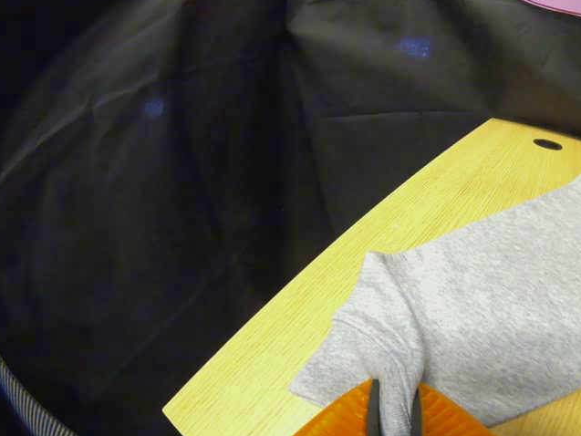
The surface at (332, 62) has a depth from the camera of 21.4 inches.
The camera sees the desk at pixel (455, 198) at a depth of 10.2 inches.
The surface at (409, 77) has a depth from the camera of 20.0 inches.
